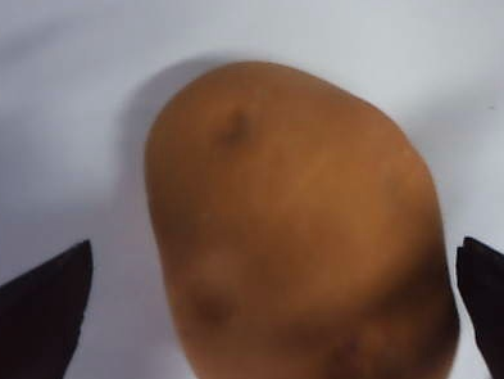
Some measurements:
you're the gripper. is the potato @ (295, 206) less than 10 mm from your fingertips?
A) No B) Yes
A)

